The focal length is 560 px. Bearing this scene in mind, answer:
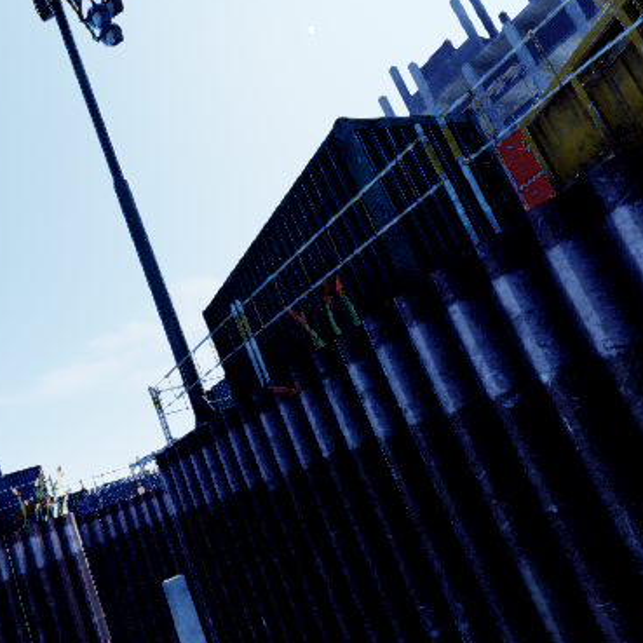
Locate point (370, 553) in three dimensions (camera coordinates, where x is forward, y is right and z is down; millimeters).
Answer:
(6542, 538, 2740)

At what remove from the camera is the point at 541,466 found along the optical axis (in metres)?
4.90

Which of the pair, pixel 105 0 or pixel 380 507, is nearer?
pixel 380 507

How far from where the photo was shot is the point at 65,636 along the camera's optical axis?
15.0 meters

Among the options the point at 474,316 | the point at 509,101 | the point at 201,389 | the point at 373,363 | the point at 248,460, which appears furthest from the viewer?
the point at 509,101

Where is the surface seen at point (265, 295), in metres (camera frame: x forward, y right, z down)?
(9.73, -1.03, -0.44)

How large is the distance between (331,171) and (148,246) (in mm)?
5338

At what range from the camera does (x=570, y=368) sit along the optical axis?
15.4 ft

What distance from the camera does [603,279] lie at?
14.6ft

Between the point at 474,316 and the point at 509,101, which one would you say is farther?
the point at 509,101

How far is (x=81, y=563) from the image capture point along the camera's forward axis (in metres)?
16.0

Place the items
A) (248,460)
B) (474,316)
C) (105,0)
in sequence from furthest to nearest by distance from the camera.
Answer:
(105,0) → (248,460) → (474,316)

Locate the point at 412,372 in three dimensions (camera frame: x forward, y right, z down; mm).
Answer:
(5849, 886, 532)

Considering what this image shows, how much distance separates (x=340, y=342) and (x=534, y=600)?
307 cm

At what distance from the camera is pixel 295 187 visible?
8299 mm

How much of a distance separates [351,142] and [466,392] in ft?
11.6

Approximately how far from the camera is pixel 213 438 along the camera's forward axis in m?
8.81

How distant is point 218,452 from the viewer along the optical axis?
8.76 metres

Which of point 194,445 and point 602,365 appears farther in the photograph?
point 194,445

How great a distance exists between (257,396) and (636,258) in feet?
16.2

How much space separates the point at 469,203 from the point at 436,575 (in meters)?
4.78

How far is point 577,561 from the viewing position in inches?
187

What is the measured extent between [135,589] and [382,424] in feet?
61.2
